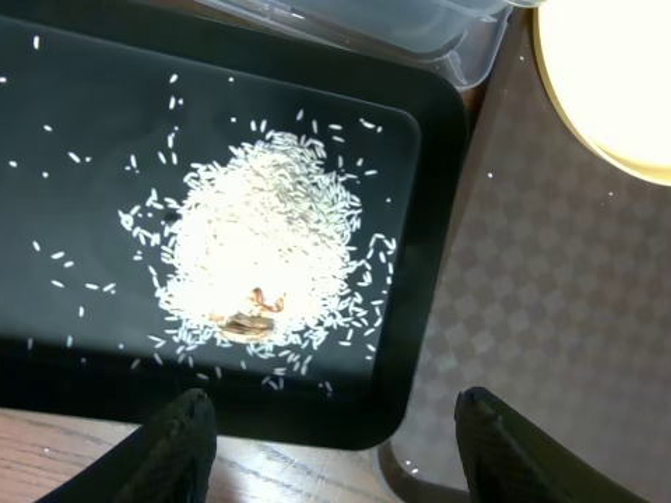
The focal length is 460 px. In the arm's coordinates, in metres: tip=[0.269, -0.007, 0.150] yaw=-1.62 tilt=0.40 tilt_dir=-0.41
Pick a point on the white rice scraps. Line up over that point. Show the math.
White rice scraps: pixel (259, 259)
Spot straight below the gripper: (288, 289)
Error right in the image ≈ -0.016 m
Error up in the image ≈ 0.017 m
Image right, in the arm's axes = (cos(yaw), sin(yaw)) = (cos(-1.62), sin(-1.62)) = (-0.049, -0.999)
Image up, in the arm's axes = (-sin(yaw), cos(yaw)) = (0.999, -0.049)
Move = error right × image right + error up × image up = -0.016 × (-0.049, -0.999) + 0.017 × (0.999, -0.049) = (0.018, 0.015) m
Goal = tip + move = (0.269, -0.007) + (0.018, 0.015) = (0.287, 0.008) m
Distance to move = √(0.018² + 0.015²) = 0.023 m
Lined up before the move (within 0.02 m)? 0.023 ≥ 0.02, so no
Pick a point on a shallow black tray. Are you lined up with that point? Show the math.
Shallow black tray: pixel (7, 210)
Spot straight below the gripper: (288, 289)
Error right in the image ≈ -0.141 m
Error up in the image ≈ 0.041 m
Image right, in the arm's axes = (cos(yaw), sin(yaw)) = (cos(-1.62), sin(-1.62)) = (-0.049, -0.999)
Image up, in the arm's axes = (-sin(yaw), cos(yaw)) = (0.999, -0.049)
Move = error right × image right + error up × image up = -0.141 × (-0.049, -0.999) + 0.041 × (0.999, -0.049) = (0.048, 0.139) m
Goal = tip + move = (0.269, -0.007) + (0.048, 0.139) = (0.317, 0.132) m
Distance to move = √(0.048² + 0.139²) = 0.147 m
Lined up (within 0.02 m)? 0.147 ≥ 0.02, so no
